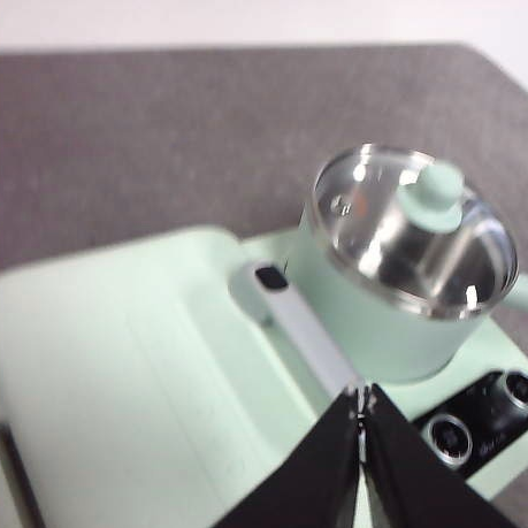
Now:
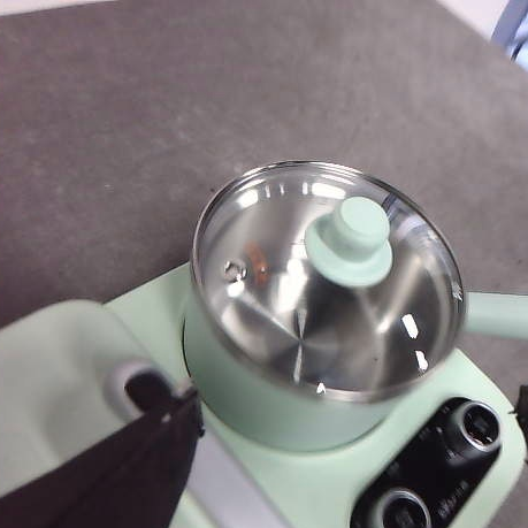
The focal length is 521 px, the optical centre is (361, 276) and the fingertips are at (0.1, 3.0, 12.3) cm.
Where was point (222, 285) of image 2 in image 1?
[331, 216]
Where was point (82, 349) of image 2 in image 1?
[216, 257]
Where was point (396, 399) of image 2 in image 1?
[454, 337]
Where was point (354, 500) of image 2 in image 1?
[411, 421]
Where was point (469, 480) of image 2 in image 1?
[508, 433]
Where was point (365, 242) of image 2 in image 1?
[444, 193]
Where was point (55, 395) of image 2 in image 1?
[194, 284]
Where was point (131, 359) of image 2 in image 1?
[256, 261]
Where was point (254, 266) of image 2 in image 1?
[356, 211]
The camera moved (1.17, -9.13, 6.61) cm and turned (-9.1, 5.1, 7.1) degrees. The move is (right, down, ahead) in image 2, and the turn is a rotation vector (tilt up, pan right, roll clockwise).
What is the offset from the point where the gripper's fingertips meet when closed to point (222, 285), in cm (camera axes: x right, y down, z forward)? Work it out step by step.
Match in image 1: (331, 216)
Lens distortion: small
Corrected for the turn = (331, 216) rotated by (9.1, -5.1, -7.1) degrees = (270, 136)
Shift in y = 136 - 285 = -149 px
Pixels from centre = 136 - 276 = -140 px
Depth = (focal length · move down - pixels from centre · move ahead) / shift = (521 · (-9.13) - (-140) · 6.61) / (-149) = (-4756.73 - (-925.4)) / (-149) = -3831.33 / (-149) = 25.7 cm
Right of the camera = (x - centre x) · depth / focal length = (222 - 361) · 25.7 / 521 = -6.9 cm
Down from the camera = (y - centre y) · depth / focal length = (285 - 276) · 25.7 / 521 = 0.4 cm
From the fingertips = (right, down, depth) - fingertips = (-6.9, 0.4, 25.7) - (0.1, 3.0, 12.3) = (-7.0, -2.6, 13.4) cm
Would closing now pinch that exact spot? no
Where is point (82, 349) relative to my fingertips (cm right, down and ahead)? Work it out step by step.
Match in image 1: (216, 257)
Lens distortion: small
Corrected for the turn = (216, 257) rotated by (9.1, -5.1, -7.1) degrees = (155, 193)
Shift in y = 193 - 349 = -156 px
Pixels from centre = 193 - 276 = -83 px
Depth = (focal length · move down - pixels from centre · move ahead) / shift = (521 · (-9.13) - (-83) · 6.61) / (-156) = (-4756.73 - (-548.63)) / (-156) = -4208.1 / (-156) = 27.0 cm
Right of the camera = (x - centre x) · depth / focal length = (82 - 361) · 27.0 / 521 = -14.5 cm
Down from the camera = (y - centre y) · depth / focal length = (349 - 276) · 27.0 / 521 = 3.8 cm
From the fingertips = (right, down, depth) - fingertips = (-14.5, 3.8, 27.0) - (0.1, 3.0, 12.3) = (-14.6, 0.8, 14.7) cm
Would closing now pinch that exact spot? no
